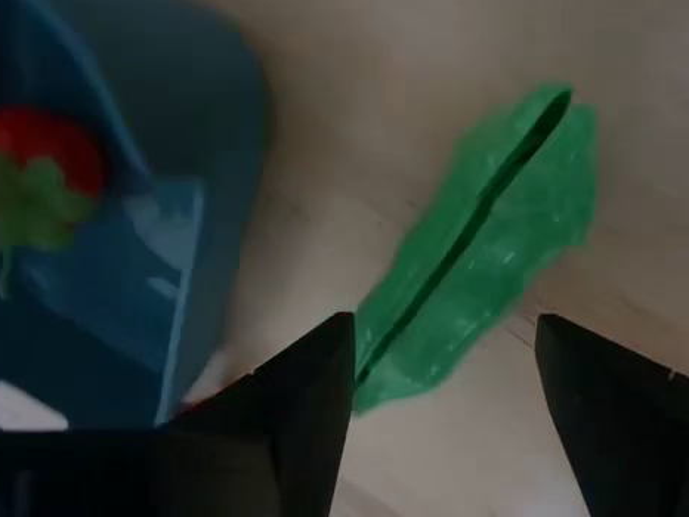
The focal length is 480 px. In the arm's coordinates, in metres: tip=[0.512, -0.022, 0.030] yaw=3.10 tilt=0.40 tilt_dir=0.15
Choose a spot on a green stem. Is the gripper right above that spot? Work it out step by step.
Green stem: pixel (6, 263)
Spot straight below the gripper: (475, 300)
Offset right in the image ≈ -0.171 m
Offset up in the image ≈ -0.011 m, ignoring height (the point only appears above the landing spot because of the viewpoint)
Image right, in the arm's axes = (cos(yaw), sin(yaw)) = (cos(3.10), sin(3.10)) = (-0.999, 0.042)
Image up, in the arm's axes = (-sin(yaw), cos(yaw)) = (-0.042, -0.999)
Move = offset right * image right + offset up * image up = -0.171 * (-0.999, 0.042) + (-0.011) * (-0.042, -0.999) = (0.171, 0.004) m
Goal = tip + move = (0.512, -0.022) + (0.171, 0.004) = (0.683, -0.018) m
Length of the move = sqrt(0.171^2 + 0.004^2) = 0.171 m
Lined up (within 0.02 m)? 0.171 >= 0.02, so no
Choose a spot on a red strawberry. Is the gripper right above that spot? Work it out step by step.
Red strawberry: pixel (15, 160)
Spot straight below the gripper: (475, 300)
Offset right in the image ≈ -0.119 m
Offset up in the image ≈ 0.034 m
Image right, in the arm's axes = (cos(yaw), sin(yaw)) = (cos(3.10), sin(3.10)) = (-0.999, 0.042)
Image up, in the arm's axes = (-sin(yaw), cos(yaw)) = (-0.042, -0.999)
Move = offset right * image right + offset up * image up = -0.119 * (-0.999, 0.042) + 0.034 * (-0.042, -0.999) = (0.117, -0.039) m
Goal = tip + move = (0.512, -0.022) + (0.117, -0.039) = (0.629, -0.061) m
Length of the move = sqrt(0.117^2 + (-0.039)^2) = 0.123 m
Lined up (within 0.02 m)? 0.123 >= 0.02, so no
